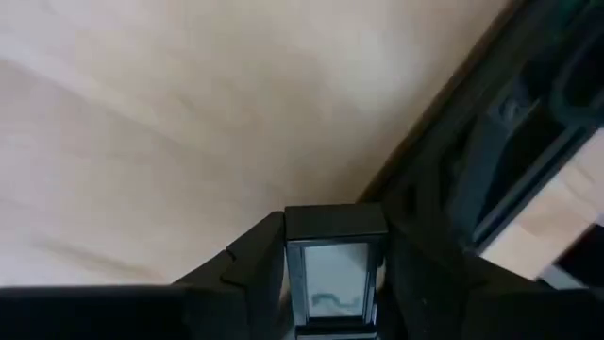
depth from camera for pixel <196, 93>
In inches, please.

4.3

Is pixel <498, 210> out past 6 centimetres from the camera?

Yes.

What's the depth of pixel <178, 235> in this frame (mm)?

133

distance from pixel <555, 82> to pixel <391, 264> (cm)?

9.9

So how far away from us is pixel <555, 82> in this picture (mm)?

119

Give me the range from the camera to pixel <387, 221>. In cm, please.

9.8

